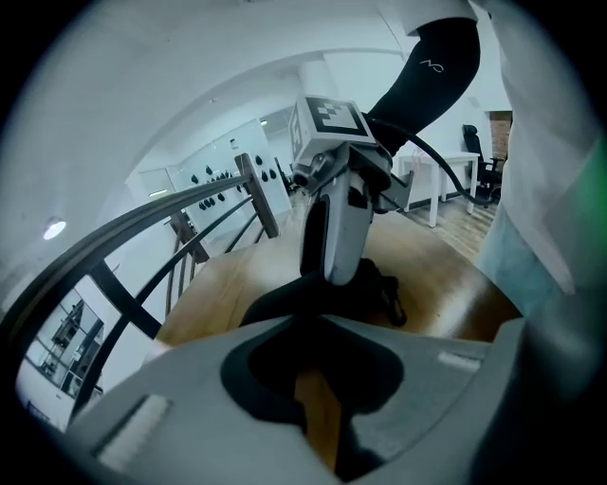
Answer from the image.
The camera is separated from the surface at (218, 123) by 244cm.
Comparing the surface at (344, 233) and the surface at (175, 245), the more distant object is the surface at (175, 245).
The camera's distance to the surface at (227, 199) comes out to 338cm.
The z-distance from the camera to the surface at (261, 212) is 158cm.
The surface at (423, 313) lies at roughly 12cm from the camera.
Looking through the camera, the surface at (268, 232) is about 171cm away.
